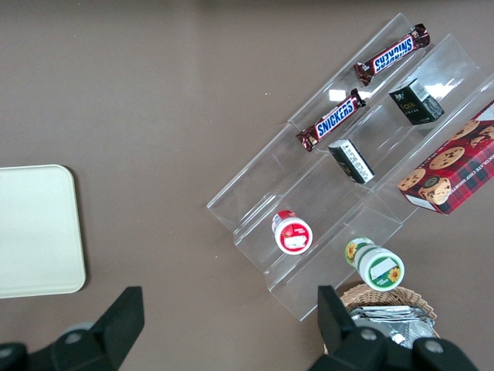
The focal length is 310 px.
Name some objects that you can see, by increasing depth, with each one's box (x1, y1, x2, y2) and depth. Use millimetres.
- white green-labeled container: [345, 237, 404, 291], 389 mm
- white red-lidded container: [272, 210, 313, 255], 400 mm
- small black box: [328, 139, 374, 184], 447 mm
- small black box: [389, 79, 445, 125], 464 mm
- brown wrapped chocolate bar: [296, 89, 366, 151], 511 mm
- wicker basket: [340, 284, 437, 320], 611 mm
- clear plastic tiered organizer: [207, 14, 486, 320], 615 mm

